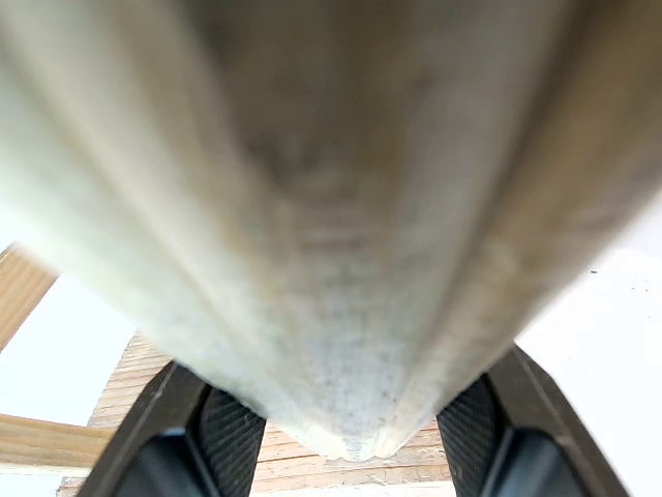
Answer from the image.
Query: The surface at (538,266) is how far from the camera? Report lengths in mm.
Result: Estimated at 47mm.
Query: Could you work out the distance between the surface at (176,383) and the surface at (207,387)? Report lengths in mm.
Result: Around 6mm, point to point.
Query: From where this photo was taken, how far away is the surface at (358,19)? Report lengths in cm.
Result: Its depth is about 3.1cm.
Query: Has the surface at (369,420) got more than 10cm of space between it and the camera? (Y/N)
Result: N
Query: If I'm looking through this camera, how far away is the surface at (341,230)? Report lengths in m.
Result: Approximately 0.040m.
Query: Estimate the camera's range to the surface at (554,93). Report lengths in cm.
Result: The depth is 3.5cm.
